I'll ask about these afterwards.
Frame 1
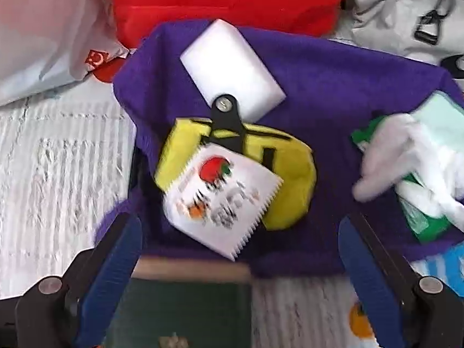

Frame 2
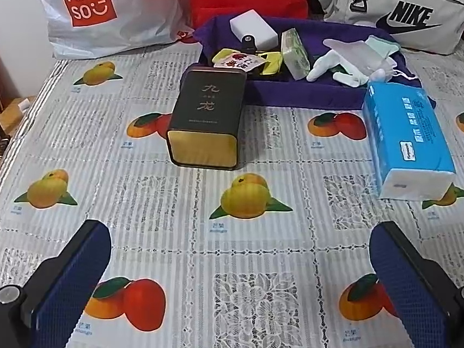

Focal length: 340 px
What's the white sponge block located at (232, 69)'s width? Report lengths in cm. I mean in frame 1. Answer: 5.5
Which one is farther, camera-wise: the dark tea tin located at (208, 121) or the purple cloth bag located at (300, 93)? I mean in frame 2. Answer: purple cloth bag
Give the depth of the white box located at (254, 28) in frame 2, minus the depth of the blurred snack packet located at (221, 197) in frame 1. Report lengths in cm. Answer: 33.5
